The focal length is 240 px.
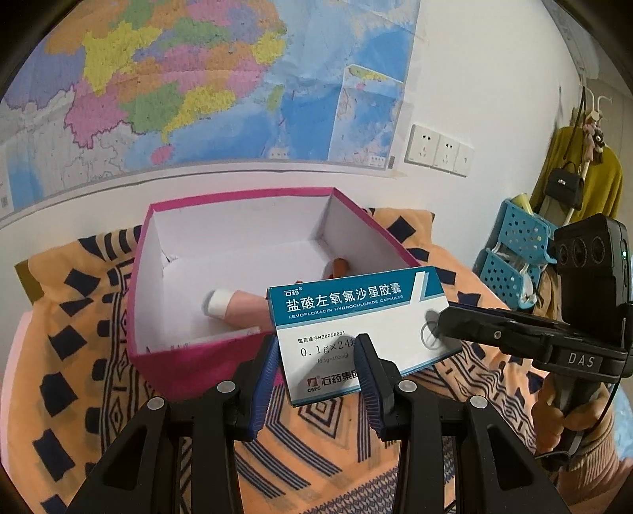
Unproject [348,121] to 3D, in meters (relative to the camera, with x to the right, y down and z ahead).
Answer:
(0.053, -0.269, 0.355)

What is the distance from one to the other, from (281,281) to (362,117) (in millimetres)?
318

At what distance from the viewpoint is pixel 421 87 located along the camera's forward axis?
1.120 ft

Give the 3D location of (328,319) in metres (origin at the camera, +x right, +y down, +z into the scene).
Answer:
(0.006, 0.023, 0.131)

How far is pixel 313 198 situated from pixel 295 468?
37.0 cm

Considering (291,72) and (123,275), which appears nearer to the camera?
(291,72)

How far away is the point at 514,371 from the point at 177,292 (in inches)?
20.61

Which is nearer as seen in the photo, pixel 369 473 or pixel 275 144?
pixel 369 473

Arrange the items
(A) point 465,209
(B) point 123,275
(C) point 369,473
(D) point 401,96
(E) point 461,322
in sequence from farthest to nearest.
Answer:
(A) point 465,209
(D) point 401,96
(B) point 123,275
(C) point 369,473
(E) point 461,322

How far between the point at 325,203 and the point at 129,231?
331 mm

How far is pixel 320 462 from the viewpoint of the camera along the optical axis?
177 mm

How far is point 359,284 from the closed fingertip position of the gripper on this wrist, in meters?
0.042

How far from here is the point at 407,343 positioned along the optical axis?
135 millimetres

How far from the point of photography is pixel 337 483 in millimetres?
161

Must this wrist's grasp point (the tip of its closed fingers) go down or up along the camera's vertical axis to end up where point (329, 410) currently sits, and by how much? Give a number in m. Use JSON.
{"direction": "down", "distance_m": 0.100}

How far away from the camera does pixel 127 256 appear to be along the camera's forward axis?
1.002ft

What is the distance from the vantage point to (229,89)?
25.4cm

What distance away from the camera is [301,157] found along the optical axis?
370 mm

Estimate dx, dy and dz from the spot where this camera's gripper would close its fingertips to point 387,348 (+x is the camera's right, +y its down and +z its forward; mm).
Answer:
(40, 5, 1)

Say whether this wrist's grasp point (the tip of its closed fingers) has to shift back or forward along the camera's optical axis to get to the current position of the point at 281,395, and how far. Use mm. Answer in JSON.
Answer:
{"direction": "forward", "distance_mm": 96}

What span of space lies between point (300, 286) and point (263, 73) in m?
0.333

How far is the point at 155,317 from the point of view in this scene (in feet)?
0.733

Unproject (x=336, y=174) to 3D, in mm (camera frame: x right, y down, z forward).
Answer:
(35, -189, 417)

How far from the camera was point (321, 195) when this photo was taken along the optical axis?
15.13 inches

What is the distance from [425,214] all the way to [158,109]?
58.7 centimetres

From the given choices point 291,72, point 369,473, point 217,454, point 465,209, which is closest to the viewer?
point 217,454

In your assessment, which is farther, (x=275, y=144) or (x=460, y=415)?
(x=275, y=144)
